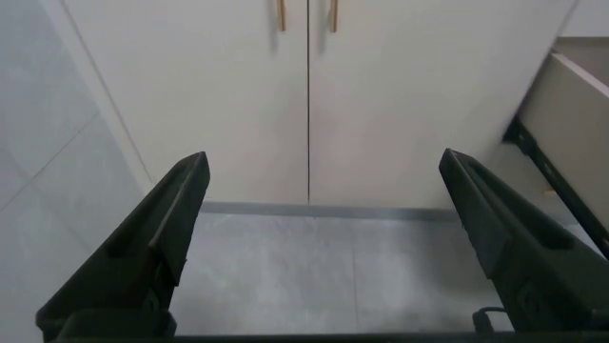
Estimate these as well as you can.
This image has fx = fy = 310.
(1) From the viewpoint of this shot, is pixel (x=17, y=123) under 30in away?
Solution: yep
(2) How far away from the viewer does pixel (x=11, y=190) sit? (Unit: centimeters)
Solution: approximately 46.1cm
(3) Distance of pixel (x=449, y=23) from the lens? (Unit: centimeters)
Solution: approximately 46.2cm
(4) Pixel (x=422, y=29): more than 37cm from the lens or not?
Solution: yep
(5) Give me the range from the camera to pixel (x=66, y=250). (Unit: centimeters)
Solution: approximately 56.3cm
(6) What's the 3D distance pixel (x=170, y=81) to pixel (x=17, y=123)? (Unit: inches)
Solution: approximately 9.2in
